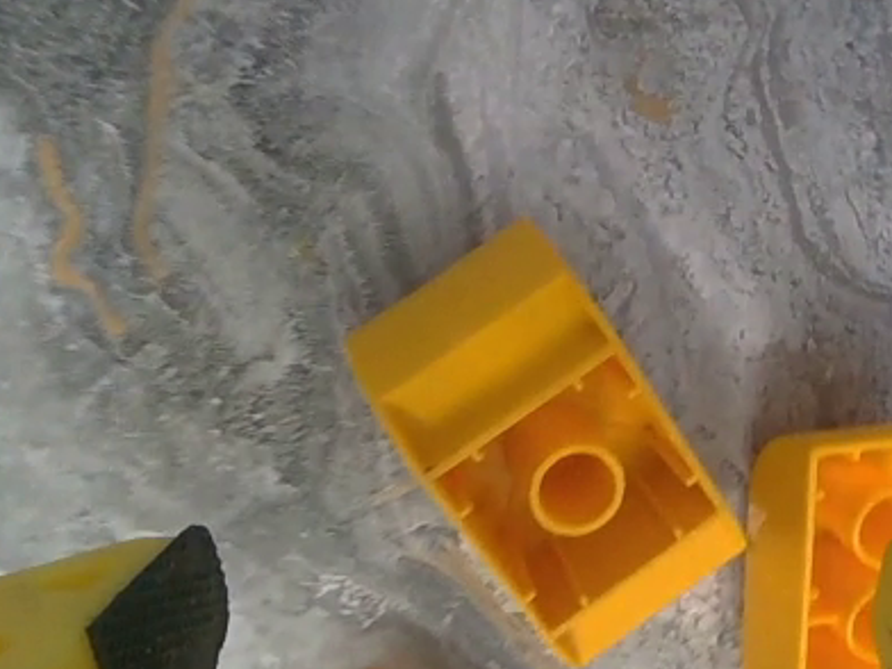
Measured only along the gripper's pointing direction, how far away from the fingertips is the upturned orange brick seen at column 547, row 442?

29mm

